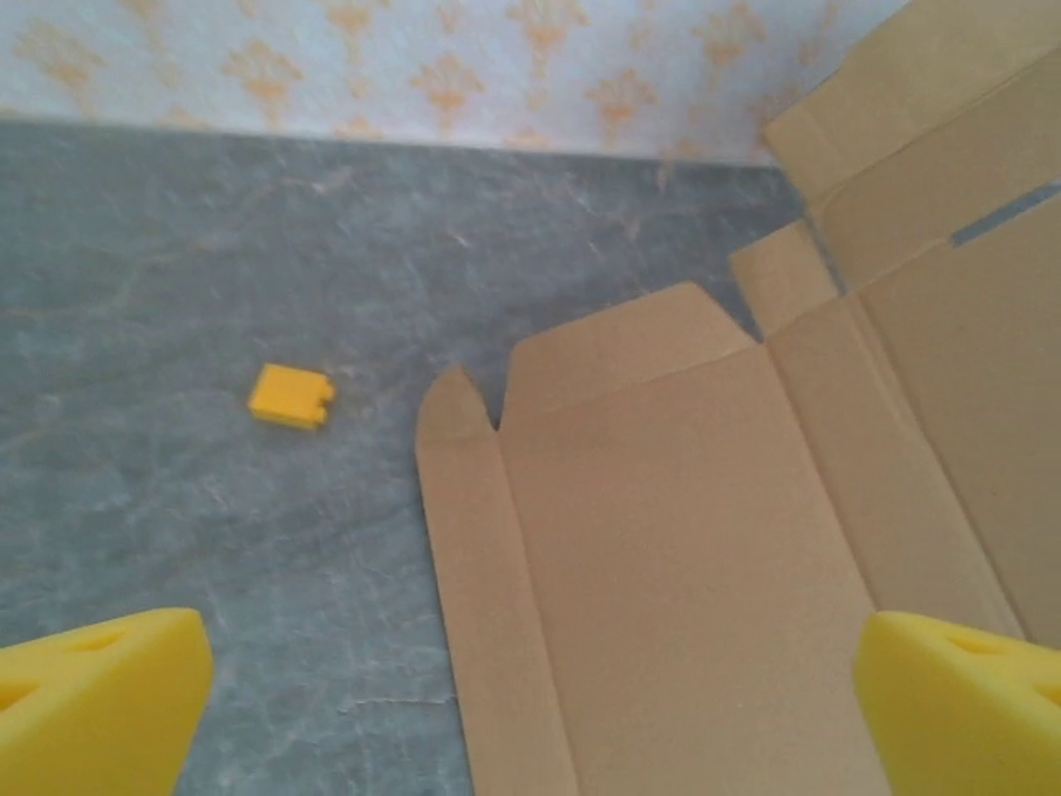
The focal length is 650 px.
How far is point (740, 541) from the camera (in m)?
0.337
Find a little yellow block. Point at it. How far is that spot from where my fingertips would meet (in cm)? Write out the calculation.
Where the fingertips would meet: pixel (530, 640), depth ~ 9.4 cm
Little yellow block: pixel (290, 397), depth ~ 39.5 cm
Forward = object depth - fingertip depth = 39.5 - 9.4 = 30.1 cm
Right of the fingertips ~ -14.2 cm
Down from the fingertips ~ -3.6 cm
Distance = sqrt(forward**2 + right**2 + down**2) = sqrt(30.1**2 + (-14.2)**2 + (-3.6)**2) = 33.5 cm
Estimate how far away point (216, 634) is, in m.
0.341
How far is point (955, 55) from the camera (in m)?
0.285
